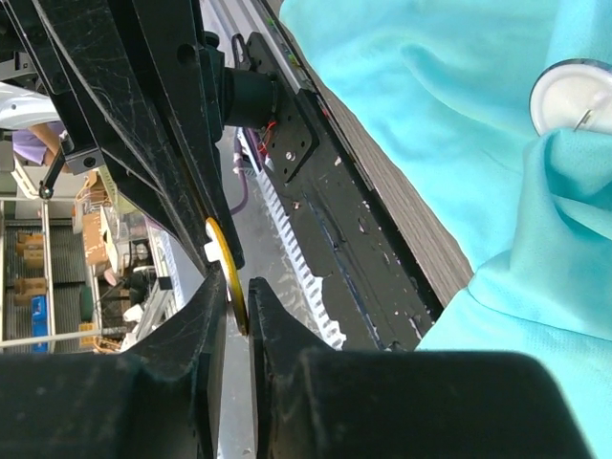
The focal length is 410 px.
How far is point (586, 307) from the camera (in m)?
0.192
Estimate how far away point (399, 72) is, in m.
0.321
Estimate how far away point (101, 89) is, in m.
0.146
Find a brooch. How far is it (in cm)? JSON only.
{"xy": [588, 98], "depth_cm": 14.6}
